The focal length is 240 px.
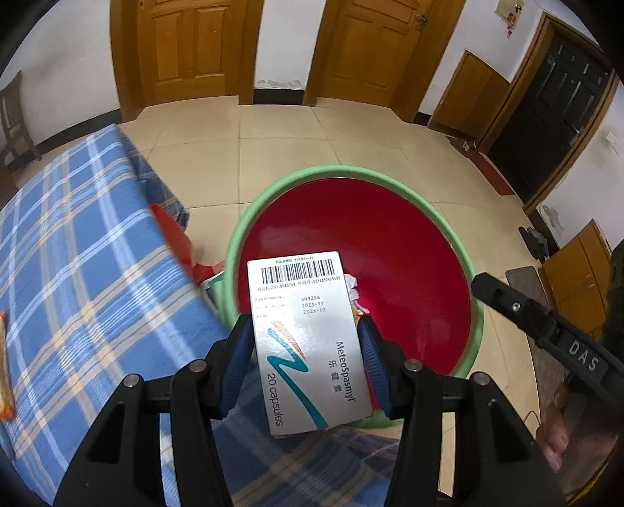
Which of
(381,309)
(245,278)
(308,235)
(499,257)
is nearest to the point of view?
(245,278)

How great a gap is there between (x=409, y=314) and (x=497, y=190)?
6.372 feet

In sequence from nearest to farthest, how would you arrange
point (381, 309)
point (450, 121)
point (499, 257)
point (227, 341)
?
point (227, 341), point (381, 309), point (499, 257), point (450, 121)

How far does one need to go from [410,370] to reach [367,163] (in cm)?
128.5

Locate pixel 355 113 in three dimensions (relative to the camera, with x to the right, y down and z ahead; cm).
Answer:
(34.8, -109.9, 155.9)

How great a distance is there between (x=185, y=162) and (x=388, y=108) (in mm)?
1814

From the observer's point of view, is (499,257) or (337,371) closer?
(337,371)

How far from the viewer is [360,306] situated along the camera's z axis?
1.334 feet

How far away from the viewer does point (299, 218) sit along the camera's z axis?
268mm

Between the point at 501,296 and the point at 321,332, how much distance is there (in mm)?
116

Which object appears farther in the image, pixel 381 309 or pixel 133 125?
pixel 133 125

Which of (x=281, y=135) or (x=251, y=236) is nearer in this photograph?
(x=251, y=236)

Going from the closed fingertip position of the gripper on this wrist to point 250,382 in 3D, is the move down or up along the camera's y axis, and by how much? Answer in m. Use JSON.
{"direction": "down", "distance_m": 0.032}

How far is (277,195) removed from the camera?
222 millimetres

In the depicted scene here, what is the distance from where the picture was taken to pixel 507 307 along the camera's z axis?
10.8cm

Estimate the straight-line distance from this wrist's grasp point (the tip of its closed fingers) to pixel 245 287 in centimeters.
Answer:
8.9

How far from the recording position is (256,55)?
3.514 ft

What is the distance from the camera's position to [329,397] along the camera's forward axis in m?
0.094

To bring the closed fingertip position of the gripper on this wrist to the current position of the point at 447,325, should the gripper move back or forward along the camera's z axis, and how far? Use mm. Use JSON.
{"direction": "forward", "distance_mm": 88}

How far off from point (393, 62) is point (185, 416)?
2.249 m

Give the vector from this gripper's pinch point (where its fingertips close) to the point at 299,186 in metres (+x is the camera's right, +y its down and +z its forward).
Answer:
(-0.010, -0.107, 0.105)

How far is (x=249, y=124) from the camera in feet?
4.025

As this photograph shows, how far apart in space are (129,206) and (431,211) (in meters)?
0.300

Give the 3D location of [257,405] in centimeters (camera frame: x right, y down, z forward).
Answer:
(-2.8, 7.8, 10.8)

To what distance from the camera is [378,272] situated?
0.365 m

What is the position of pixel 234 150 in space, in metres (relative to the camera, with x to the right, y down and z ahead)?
(-0.372, -0.536, 1.073)

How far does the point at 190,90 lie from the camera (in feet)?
4.223
